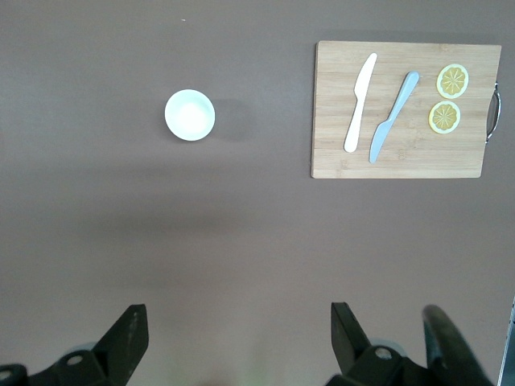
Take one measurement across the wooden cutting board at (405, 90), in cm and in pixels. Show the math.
Actual span ~ 23.8 cm
Edge pixels: (404, 178), (407, 43)
Apparent span = sqrt((407 - 404)**2 + (178 - 43)**2) = 135 px
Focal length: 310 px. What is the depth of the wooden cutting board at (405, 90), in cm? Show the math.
Distance = focal length * actual span / apparent span = 310 * 23.8 / 135 = 54.7 cm
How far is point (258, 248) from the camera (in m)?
0.61
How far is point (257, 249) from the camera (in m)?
0.61
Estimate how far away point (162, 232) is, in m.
0.59
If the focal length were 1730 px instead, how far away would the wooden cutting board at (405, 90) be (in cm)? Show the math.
Distance = focal length * actual span / apparent span = 1730 * 23.8 / 135 = 305.0 cm
